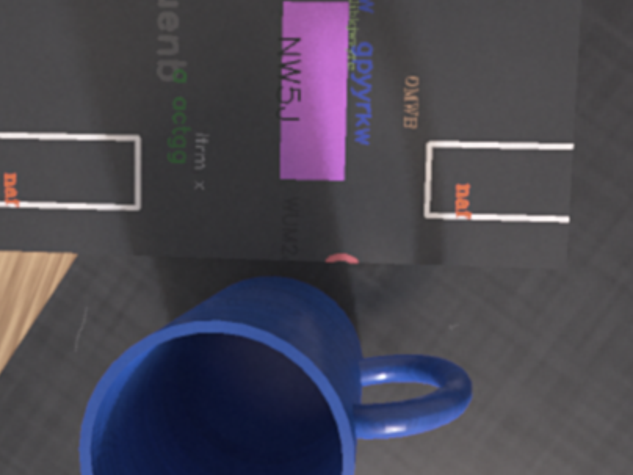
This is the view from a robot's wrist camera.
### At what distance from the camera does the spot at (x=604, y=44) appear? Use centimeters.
28.3 centimeters

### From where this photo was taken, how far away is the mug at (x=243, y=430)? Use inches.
11.8 inches

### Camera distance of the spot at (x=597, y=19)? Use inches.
11.1 inches

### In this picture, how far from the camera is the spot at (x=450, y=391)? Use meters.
0.217 meters

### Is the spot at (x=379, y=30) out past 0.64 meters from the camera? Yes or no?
no

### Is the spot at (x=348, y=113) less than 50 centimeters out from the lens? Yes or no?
yes

